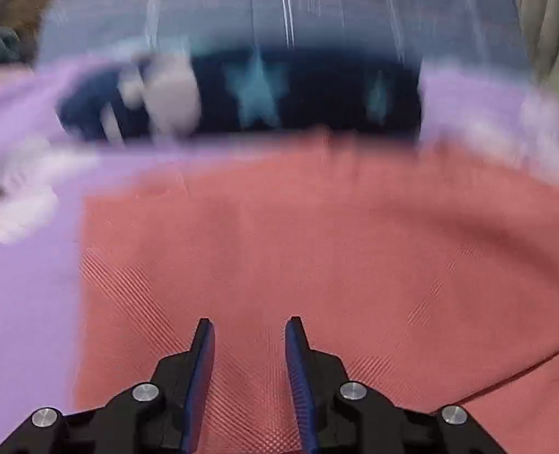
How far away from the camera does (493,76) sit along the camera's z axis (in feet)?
2.686

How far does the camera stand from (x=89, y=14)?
581mm

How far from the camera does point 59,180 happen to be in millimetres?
232

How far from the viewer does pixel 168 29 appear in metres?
0.628

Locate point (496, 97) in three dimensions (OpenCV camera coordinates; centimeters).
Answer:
(41.8, -25.0, 51.7)

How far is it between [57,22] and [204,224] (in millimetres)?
767

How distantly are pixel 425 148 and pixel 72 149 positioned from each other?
0.344m

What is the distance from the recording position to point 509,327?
152 millimetres

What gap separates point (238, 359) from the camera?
0.129 m

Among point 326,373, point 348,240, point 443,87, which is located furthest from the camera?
point 443,87

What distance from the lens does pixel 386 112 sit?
0.245m

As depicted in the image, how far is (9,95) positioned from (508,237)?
2.008 feet

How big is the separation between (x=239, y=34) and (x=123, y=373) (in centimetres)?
73.9

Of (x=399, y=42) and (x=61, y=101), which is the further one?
(x=399, y=42)

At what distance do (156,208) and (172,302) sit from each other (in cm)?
6.6

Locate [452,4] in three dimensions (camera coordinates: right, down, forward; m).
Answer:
(0.556, -0.696, 0.787)

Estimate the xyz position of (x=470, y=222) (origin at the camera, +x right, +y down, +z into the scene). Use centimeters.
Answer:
(12.8, -0.4, 20.1)

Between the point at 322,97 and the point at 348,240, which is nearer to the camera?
the point at 348,240

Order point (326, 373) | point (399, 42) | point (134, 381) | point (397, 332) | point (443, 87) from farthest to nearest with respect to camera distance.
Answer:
point (399, 42) → point (443, 87) → point (397, 332) → point (134, 381) → point (326, 373)

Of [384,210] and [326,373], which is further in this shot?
[384,210]

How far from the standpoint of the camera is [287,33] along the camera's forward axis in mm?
693

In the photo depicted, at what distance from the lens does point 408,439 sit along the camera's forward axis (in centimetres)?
6.3

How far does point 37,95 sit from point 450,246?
20.77 inches
